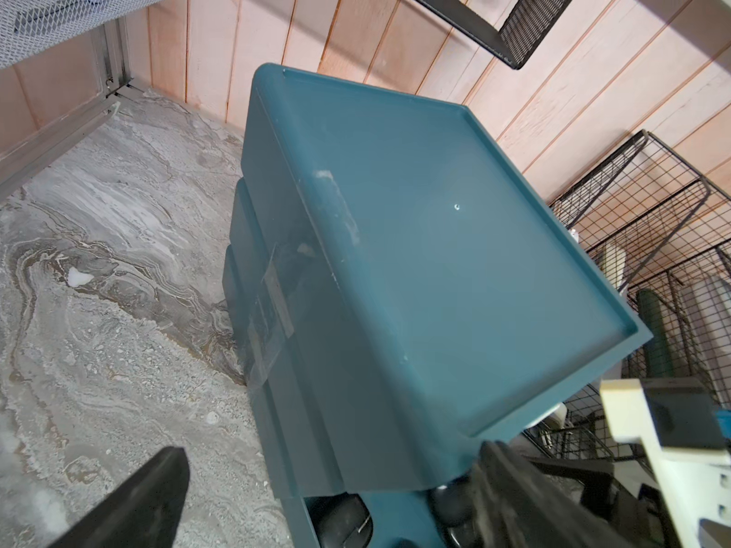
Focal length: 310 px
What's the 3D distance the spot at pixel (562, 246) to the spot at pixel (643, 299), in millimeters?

Somewhere around 423 millimeters.

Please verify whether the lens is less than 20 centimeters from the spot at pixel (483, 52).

No

